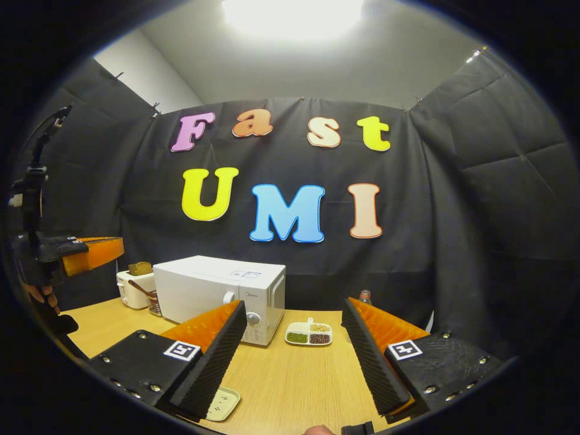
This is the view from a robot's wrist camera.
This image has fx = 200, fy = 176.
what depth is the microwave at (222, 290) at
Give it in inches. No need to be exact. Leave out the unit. 18
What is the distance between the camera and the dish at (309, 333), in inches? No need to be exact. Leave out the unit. 20
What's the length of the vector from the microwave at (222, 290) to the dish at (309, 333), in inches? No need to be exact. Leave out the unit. 12
